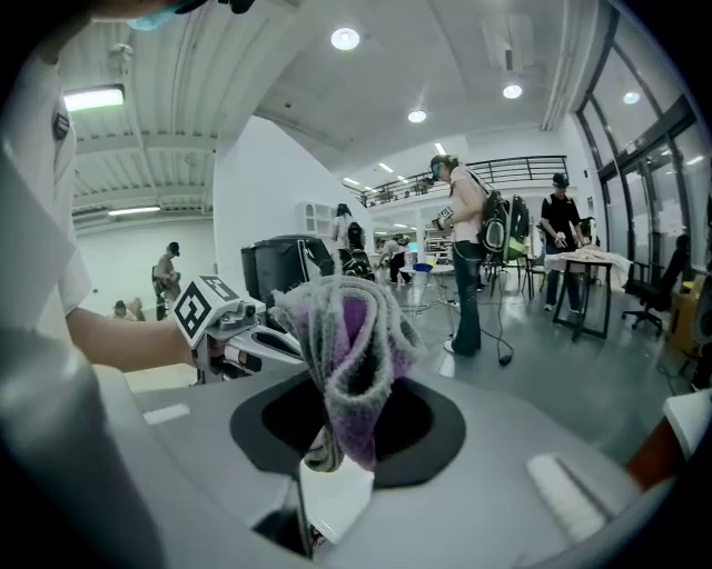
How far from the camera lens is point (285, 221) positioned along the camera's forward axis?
116.52 inches

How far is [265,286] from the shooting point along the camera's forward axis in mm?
1670

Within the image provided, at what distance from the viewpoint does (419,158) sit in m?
6.07

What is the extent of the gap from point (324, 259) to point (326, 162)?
845.0 cm

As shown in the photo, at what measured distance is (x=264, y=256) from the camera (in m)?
1.65

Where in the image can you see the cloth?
(349, 357)

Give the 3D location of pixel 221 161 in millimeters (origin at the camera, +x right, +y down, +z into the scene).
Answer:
(-1472, -1346, 1393)

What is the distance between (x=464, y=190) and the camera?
0.88 meters

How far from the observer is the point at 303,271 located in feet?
5.77

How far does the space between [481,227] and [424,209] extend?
222.89 inches

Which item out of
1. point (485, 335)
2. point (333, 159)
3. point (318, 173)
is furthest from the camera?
point (333, 159)

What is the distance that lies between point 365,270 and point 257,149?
2.99 m

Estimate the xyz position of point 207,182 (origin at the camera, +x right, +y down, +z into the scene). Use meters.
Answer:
(-2.722, -1.839, 2.337)

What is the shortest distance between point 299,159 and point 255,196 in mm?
1449

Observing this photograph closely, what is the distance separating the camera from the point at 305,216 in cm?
310.7

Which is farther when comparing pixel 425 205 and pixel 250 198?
pixel 425 205

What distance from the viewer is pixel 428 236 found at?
6053 millimetres

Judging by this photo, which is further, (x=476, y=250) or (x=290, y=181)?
(x=290, y=181)
